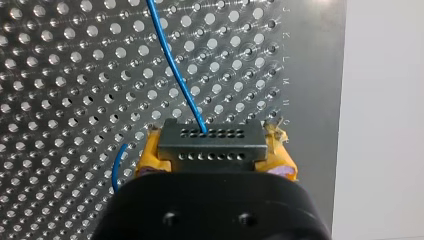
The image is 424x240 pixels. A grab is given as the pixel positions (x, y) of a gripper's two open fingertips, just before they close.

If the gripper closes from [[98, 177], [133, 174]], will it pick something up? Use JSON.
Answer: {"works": true}

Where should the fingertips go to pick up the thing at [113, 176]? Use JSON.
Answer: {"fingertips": [[103, 161], [131, 167]]}

